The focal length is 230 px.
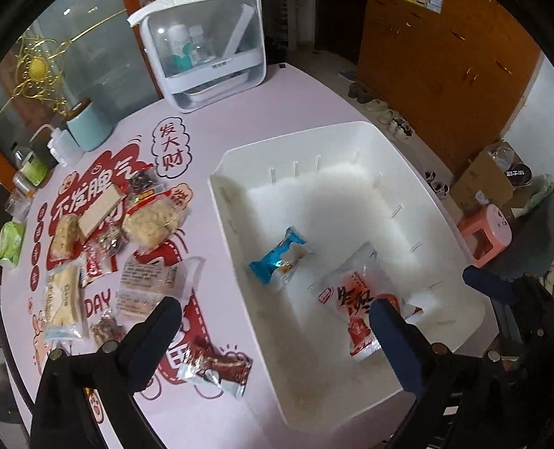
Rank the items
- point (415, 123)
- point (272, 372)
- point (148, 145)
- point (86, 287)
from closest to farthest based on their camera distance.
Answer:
point (272, 372) → point (86, 287) → point (148, 145) → point (415, 123)

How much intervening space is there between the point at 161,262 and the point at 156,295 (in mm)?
70

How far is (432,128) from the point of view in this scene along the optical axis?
1288mm

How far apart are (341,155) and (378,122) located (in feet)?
5.13

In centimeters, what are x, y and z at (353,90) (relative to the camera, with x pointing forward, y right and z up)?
(165.4, 67.0, 119.1)

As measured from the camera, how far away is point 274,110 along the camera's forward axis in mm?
447

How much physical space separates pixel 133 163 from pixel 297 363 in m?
0.47

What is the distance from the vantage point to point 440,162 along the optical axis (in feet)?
4.39

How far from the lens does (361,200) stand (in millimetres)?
327

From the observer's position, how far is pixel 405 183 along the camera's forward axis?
0.26m

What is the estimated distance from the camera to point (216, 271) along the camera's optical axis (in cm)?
28.6

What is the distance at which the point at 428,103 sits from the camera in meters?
1.20

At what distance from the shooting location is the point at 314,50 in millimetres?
2355

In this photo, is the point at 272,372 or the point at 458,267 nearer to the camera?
the point at 272,372

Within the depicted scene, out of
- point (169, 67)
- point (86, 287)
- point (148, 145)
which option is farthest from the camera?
point (148, 145)

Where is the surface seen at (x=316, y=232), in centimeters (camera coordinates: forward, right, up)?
(30.4, 5.4, -1.1)

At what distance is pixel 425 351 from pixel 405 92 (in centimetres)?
193.3

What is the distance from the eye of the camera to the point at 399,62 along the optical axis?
1.20 meters

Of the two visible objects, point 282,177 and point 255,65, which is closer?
point 282,177

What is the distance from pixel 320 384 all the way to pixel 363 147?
337 mm

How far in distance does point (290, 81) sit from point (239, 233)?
1.495 feet

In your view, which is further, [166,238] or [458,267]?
[166,238]

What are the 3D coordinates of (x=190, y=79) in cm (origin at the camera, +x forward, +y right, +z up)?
(37.6, -17.8, 30.8)
